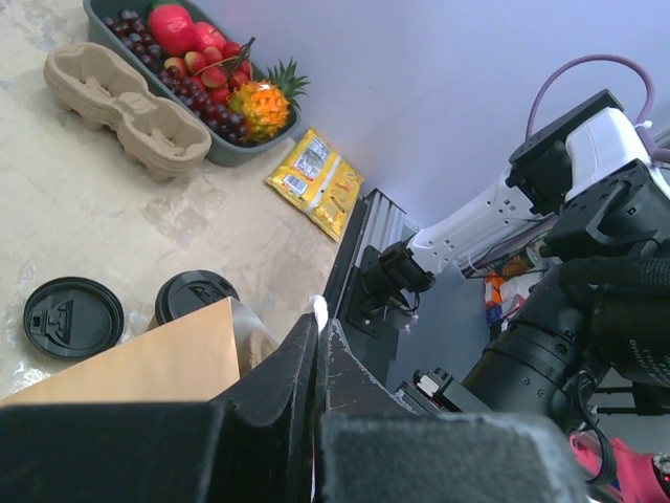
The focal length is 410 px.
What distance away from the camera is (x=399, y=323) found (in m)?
0.74

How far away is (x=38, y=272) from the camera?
1.427 ft

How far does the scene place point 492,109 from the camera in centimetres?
78.8

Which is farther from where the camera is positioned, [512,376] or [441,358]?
[441,358]

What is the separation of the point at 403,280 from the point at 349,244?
0.547 ft

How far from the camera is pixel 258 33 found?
0.80 m

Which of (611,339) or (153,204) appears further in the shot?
(153,204)

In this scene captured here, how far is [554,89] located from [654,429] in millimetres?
1833

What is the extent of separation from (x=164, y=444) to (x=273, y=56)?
0.90 metres

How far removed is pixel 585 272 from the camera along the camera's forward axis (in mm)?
212

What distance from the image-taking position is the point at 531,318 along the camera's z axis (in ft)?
0.75

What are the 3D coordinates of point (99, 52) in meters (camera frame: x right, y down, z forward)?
(-0.335, -0.279, 0.559)

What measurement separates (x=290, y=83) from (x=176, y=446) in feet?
2.67

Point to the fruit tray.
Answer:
(221, 154)

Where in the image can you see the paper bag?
[148, 362]

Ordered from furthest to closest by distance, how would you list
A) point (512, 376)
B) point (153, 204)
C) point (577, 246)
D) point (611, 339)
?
point (153, 204) > point (577, 246) > point (512, 376) > point (611, 339)

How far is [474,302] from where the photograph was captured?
38.39 inches

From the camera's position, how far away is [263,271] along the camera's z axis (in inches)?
24.85

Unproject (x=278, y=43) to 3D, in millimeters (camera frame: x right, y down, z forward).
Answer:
(-124, -417, 800)
